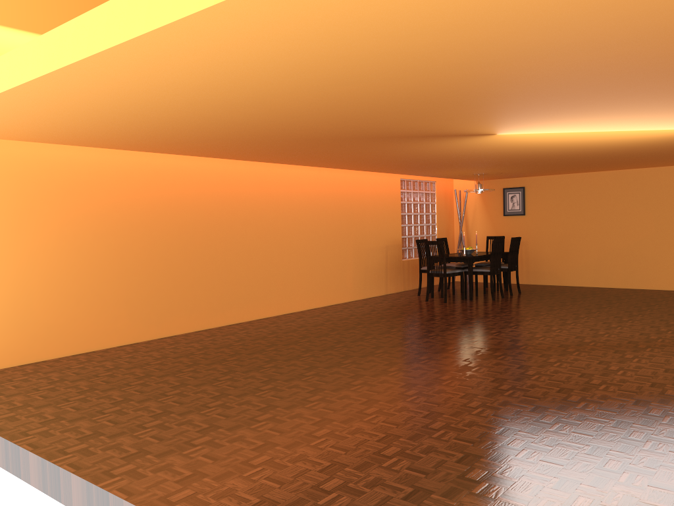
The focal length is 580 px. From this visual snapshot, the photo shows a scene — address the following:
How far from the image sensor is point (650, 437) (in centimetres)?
275

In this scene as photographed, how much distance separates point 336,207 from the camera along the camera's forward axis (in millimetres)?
7668

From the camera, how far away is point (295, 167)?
7076 millimetres

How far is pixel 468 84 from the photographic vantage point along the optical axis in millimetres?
2893

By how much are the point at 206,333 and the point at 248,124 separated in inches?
106

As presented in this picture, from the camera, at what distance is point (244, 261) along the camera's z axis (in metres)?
6.45

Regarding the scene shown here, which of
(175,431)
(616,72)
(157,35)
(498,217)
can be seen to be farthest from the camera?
(498,217)

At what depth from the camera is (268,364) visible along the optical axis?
14.6 feet

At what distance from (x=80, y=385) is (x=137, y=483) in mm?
1814

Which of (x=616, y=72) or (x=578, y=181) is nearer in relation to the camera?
(x=616, y=72)

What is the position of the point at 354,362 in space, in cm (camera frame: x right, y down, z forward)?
(13, 83, 442)

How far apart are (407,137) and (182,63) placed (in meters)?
2.53

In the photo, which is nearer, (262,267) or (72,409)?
(72,409)

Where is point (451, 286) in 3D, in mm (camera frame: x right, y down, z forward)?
(1827, 542, 9339)

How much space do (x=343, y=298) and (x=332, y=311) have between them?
82 centimetres

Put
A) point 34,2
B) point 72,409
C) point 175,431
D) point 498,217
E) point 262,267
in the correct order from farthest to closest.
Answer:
1. point 498,217
2. point 262,267
3. point 34,2
4. point 72,409
5. point 175,431

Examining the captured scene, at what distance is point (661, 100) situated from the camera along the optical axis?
3.43 meters

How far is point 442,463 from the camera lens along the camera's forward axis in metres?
2.52

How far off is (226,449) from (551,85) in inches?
94.9

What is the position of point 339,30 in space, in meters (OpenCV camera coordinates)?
(0.01, -0.77, 2.03)

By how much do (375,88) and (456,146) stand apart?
2509 millimetres

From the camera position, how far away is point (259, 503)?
2200mm

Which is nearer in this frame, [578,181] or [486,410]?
[486,410]
